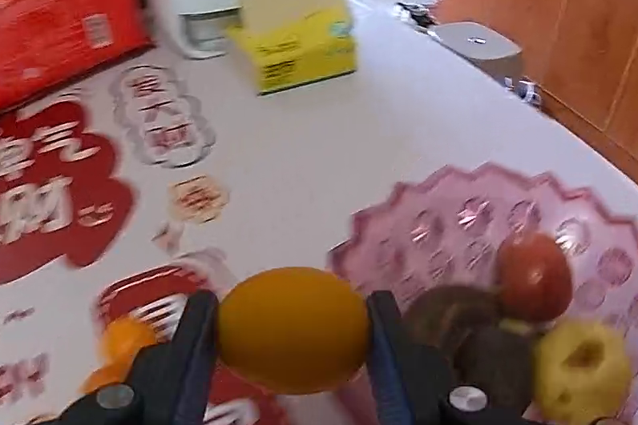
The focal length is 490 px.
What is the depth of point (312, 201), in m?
0.429
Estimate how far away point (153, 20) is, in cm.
68.7
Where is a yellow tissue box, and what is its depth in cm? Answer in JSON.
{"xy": [306, 49], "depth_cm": 54.4}
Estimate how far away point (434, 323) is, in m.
0.275
